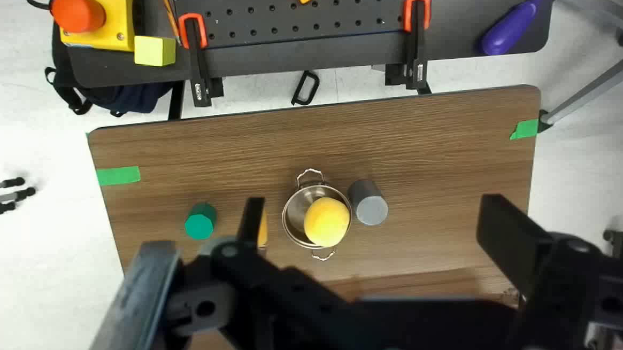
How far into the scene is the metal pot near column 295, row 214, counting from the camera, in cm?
Its depth is about 59.3 centimeters.

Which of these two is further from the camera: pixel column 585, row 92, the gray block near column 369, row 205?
Pixel column 585, row 92 is further.

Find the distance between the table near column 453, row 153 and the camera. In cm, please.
Roughly 58.7 centimeters from the viewpoint.

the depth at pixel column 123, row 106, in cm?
About 101.1 centimeters.

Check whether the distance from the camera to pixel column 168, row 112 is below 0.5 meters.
no

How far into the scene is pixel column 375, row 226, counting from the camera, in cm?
61.9 centimeters.

